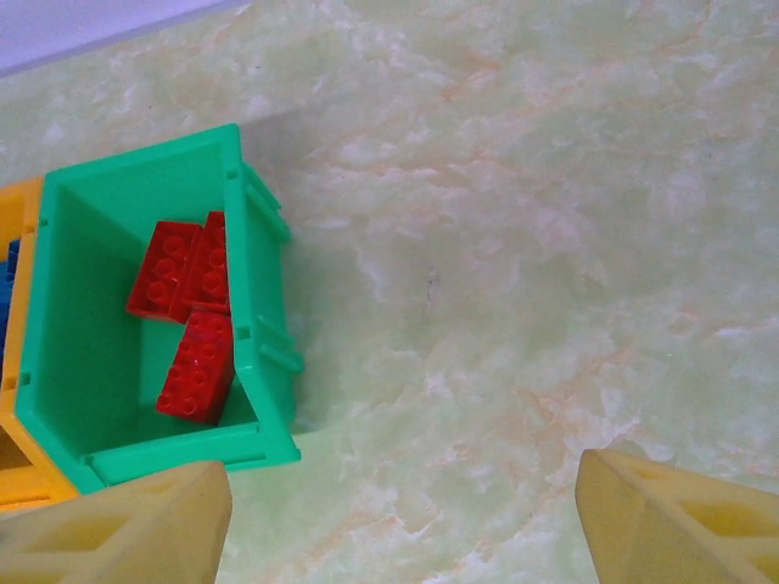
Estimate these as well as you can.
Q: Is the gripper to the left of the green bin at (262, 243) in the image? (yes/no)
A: no
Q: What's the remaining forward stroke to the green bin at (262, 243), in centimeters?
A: 19.3
